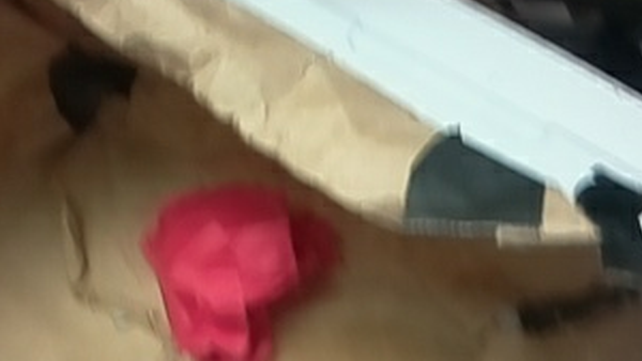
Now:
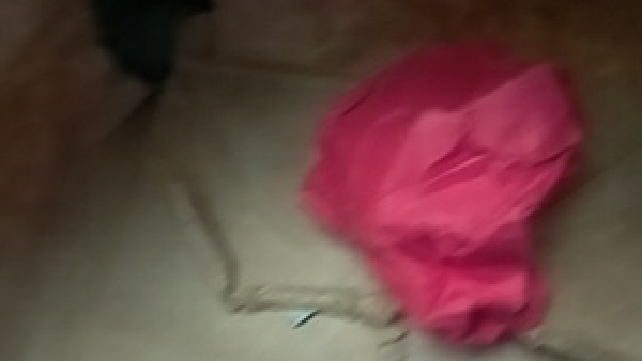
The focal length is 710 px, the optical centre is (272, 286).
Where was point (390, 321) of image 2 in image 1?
[171, 340]
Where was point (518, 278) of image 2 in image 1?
[243, 341]
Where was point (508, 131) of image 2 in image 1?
[253, 251]
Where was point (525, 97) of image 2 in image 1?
[269, 233]
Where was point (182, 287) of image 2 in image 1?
[48, 271]
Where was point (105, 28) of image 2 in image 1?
[57, 83]
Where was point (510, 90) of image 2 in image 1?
[263, 227]
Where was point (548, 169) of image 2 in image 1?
[269, 282]
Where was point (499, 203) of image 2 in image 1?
[234, 291]
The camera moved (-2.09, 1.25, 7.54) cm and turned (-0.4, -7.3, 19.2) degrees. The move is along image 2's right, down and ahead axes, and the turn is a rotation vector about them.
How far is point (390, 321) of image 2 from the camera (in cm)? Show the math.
In image 1: (171, 340)
Lens distortion: small
Corrected for the turn = (171, 340) rotated by (0.4, 7.3, -19.2) degrees = (283, 350)
Shift in x = 283 - 390 = -107 px
Pixels from centre = 283 - 272 = 11 px
Depth = (focal length * move right - pixels from centre * move ahead) / shift = (710 * (-2.09) - 11 * 7.54) / (-107) = (-1483.9 - 82.94) / (-107) = -1566.84 / (-107) = 14.6 cm
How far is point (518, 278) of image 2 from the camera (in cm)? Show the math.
In image 1: (243, 341)
Lens distortion: small
Corrected for the turn = (243, 341) rotated by (0.4, 7.3, -19.2) degrees = (351, 328)
Shift in x = 351 - 518 = -167 px
Pixels from centre = 351 - 272 = 79 px
Depth = (focal length * move right - pixels from centre * move ahead) / shift = (710 * (-2.09) - 79 * 7.54) / (-167) = (-1483.9 - 595.66) / (-167) = -2079.56 / (-167) = 12.5 cm
